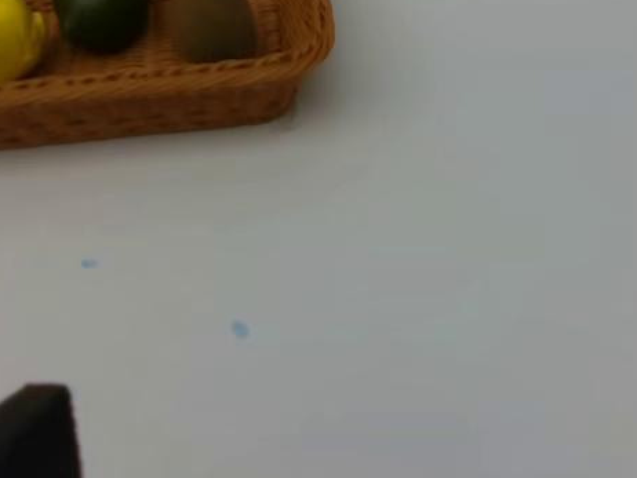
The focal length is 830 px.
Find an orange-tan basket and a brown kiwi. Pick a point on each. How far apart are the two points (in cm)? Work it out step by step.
Orange-tan basket: pixel (82, 95), depth ≈ 47.9 cm
Brown kiwi: pixel (210, 13), depth ≈ 53.4 cm
Difference in the image plane ≈ 8.7 cm
Depth difference = 53.4 - 47.9 = 5.5 cm
Total distance = √(difference in the image plane² + depth difference²) = √(8.7² + 5.5²) = 10.3 cm
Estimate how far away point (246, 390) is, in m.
0.424
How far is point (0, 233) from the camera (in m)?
0.496
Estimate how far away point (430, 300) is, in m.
0.461
